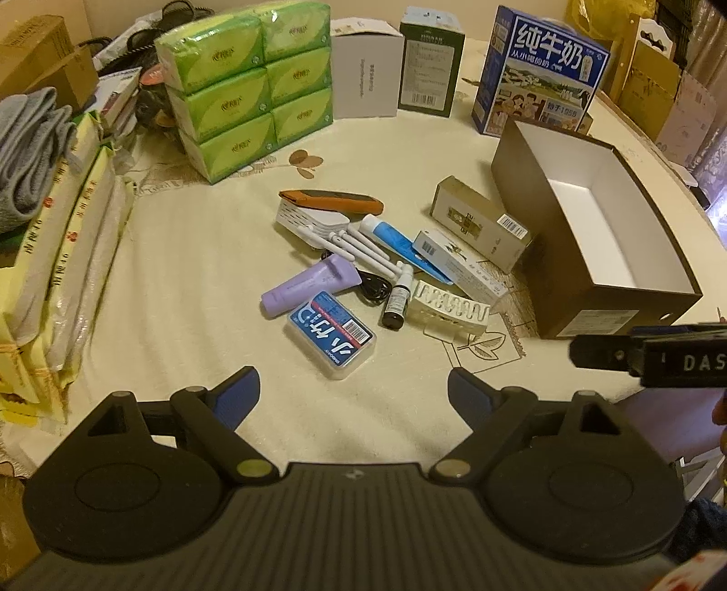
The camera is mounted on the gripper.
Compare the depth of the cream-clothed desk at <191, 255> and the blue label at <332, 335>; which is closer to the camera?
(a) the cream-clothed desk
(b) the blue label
b
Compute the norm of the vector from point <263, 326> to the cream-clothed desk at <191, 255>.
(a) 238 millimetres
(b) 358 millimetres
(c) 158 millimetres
c
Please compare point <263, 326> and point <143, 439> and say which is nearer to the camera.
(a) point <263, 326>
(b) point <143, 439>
b
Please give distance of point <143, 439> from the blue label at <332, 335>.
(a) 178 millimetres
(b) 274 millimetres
b
